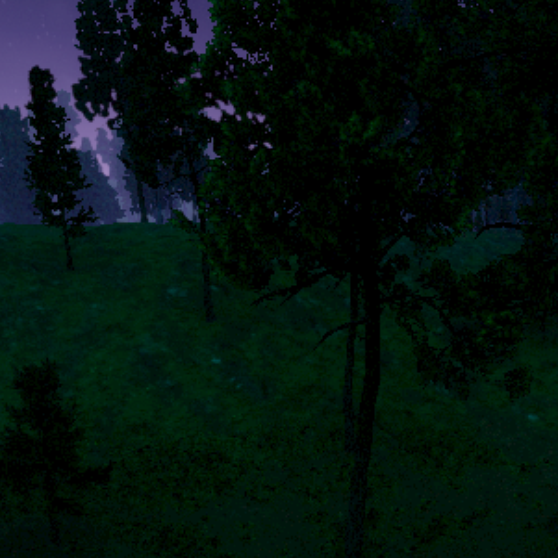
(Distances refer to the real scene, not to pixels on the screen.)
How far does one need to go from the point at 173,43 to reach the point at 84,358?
77.8 feet

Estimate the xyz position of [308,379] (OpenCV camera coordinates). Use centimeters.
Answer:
(233, 777, 4506)

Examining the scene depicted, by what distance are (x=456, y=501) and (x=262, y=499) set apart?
35.5 feet

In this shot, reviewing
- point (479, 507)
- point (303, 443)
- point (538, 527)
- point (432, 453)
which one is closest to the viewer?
point (538, 527)

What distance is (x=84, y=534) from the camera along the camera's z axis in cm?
2983

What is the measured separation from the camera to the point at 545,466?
3222 centimetres

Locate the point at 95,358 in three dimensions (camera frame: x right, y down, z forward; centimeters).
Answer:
(-1334, 641, 4721)

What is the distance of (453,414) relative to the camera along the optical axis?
39.7 meters

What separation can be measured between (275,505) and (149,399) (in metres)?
15.3

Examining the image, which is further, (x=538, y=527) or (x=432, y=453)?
(x=432, y=453)

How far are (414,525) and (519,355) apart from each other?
971 inches

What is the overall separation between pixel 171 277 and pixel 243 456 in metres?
27.2

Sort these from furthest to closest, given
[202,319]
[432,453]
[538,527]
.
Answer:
[202,319], [432,453], [538,527]

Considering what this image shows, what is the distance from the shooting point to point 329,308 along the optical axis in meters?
57.1

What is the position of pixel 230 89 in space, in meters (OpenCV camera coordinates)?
(-1.09, -4.83, 17.88)

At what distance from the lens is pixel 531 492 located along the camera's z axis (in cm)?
2978

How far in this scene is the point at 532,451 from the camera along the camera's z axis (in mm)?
34155

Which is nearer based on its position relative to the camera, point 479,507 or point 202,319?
point 479,507

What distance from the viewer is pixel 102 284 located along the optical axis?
5791 centimetres

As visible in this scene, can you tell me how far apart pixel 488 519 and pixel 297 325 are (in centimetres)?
2920

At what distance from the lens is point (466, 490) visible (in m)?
30.8

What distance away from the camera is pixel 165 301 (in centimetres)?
5624
